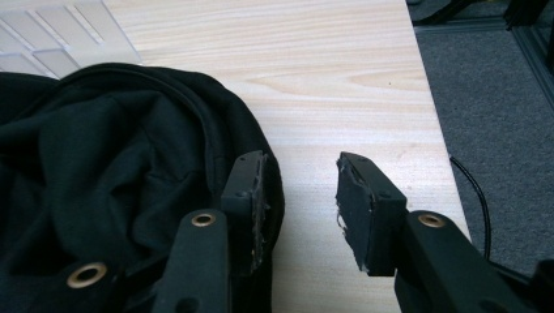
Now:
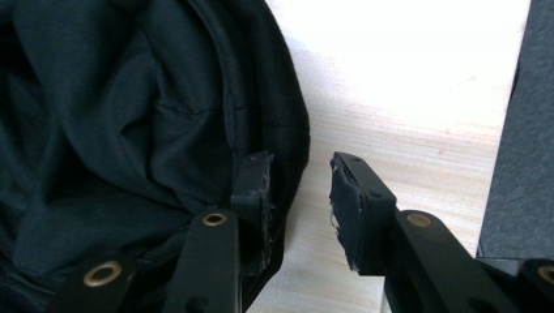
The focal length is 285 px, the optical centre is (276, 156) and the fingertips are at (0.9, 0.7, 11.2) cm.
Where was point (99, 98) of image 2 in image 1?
[96, 179]
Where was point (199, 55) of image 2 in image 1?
[186, 133]
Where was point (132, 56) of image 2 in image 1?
[132, 144]
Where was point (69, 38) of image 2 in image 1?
[83, 132]
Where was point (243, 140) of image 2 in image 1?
[222, 180]
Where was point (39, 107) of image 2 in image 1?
[34, 201]
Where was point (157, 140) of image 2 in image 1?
[142, 205]
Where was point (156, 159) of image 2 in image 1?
[138, 219]
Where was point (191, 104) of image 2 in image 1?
[177, 173]
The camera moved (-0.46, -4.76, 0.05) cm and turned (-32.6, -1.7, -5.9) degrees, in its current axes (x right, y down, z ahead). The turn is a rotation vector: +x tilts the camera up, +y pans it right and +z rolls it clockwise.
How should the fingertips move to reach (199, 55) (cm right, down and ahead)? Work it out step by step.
In image 1: (186, 133)
Lens distortion: small
With the camera's turn undone = (186, 133) rotated by (32.6, 1.7, 5.9) degrees = (187, -71)
Shift in y = -71 - 55 = -126 px
Pixels from centre = -71 - 156 = -227 px
Depth = (focal length × move down - pixels from centre × move ahead) / shift = (285 × (-4.76) - (-227) × 0.05) / (-126) = (-1356.6 - (-11.35)) / (-126) = -1345.25 / (-126) = 10.7 cm
Right of the camera = (x - centre x) × depth / focal length = (199 - 276) × 10.7 / 285 = -2.9 cm
Down from the camera = (y - centre y) × depth / focal length = (55 - 156) × 10.7 / 285 = -3.8 cm
From the fingertips = (right, down, depth) - fingertips = (-2.9, -3.8, 10.7) - (0.9, 0.7, 11.2) = (-3.8, -4.5, -0.5) cm
Between the fingers? no
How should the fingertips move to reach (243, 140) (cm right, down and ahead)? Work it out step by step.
In image 1: (222, 180)
Lens distortion: small
With the camera's turn undone = (222, 180) rotated by (32.6, 1.7, 5.9) degrees = (231, 0)
Shift in y = 0 - 140 = -140 px
Pixels from centre = 0 - 156 = -156 px
Depth = (focal length × move down - pixels from centre × move ahead) / shift = (285 × (-4.76) - (-156) × 0.05) / (-140) = (-1356.6 - (-7.8)) / (-140) = -1348.8 / (-140) = 9.6 cm
Right of the camera = (x - centre x) × depth / focal length = (243 - 276) × 9.6 / 285 = -1.1 cm
Down from the camera = (y - centre y) × depth / focal length = (140 - 156) × 9.6 / 285 = -0.5 cm
From the fingertips = (right, down, depth) - fingertips = (-1.1, -0.5, 9.6) - (0.9, 0.7, 11.2) = (-2.0, -1.2, -1.6) cm
Between the fingers? maybe
